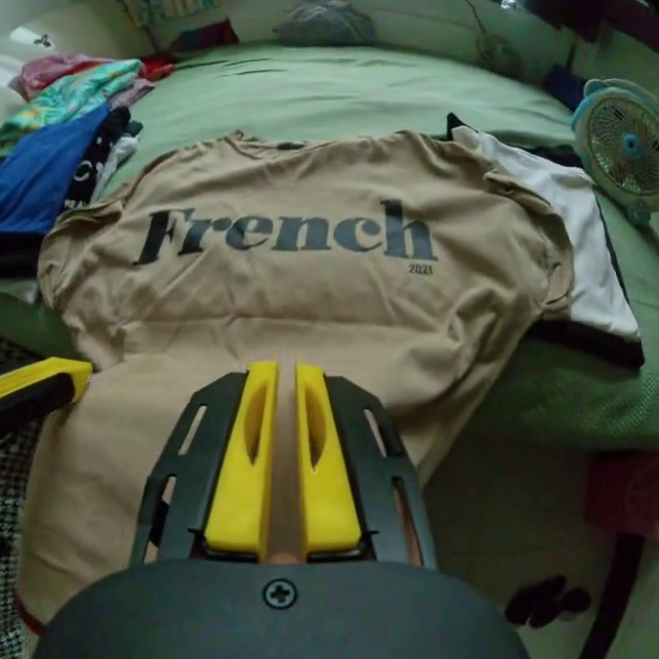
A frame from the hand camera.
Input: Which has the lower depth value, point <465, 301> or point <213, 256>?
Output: Point <465, 301>.
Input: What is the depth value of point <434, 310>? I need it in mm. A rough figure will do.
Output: ~283 millimeters.
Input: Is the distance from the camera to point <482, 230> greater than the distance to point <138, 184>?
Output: No.
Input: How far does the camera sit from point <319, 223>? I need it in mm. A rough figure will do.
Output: ~346 millimeters.
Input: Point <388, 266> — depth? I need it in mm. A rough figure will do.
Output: ~309 millimeters.
